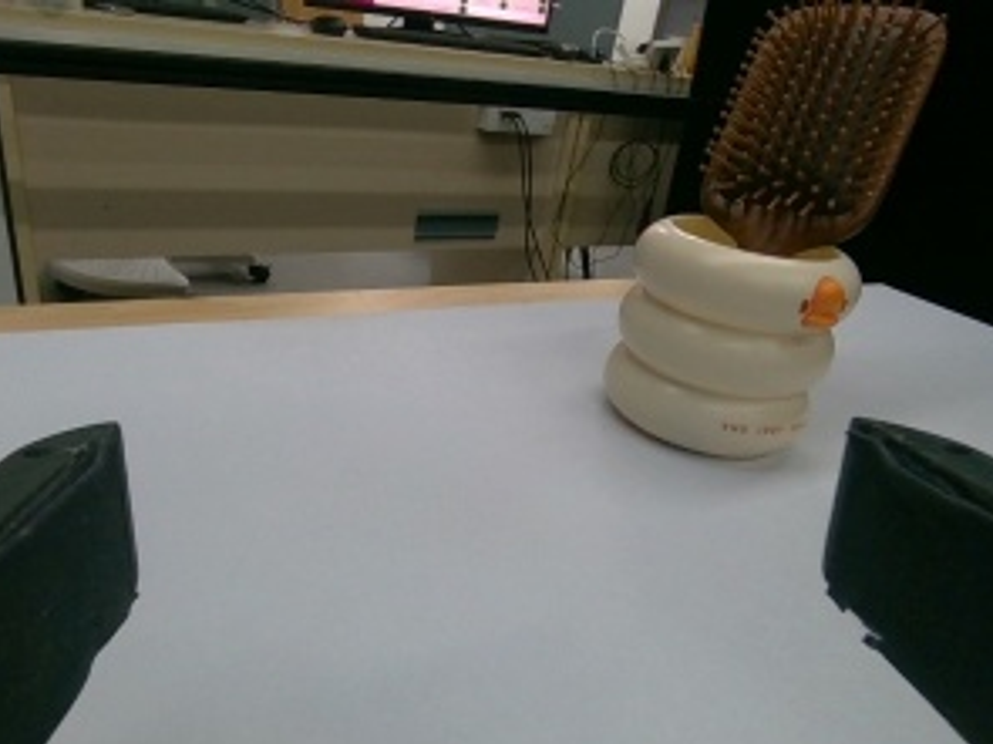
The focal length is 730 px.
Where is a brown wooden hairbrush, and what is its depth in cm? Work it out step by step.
Pixel: (843, 58)
Endpoints: (737, 87), (898, 156)
Apparent size = √((898 − 737)² + (156 − 87)²) = 175 px
Physical size ≈ 8.1 cm
Depth = focal length × physical size / apparent size = 730 × 8.1 / 175 = 33.8 cm
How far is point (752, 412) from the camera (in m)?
0.339
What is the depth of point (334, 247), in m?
1.592
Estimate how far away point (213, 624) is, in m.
0.229
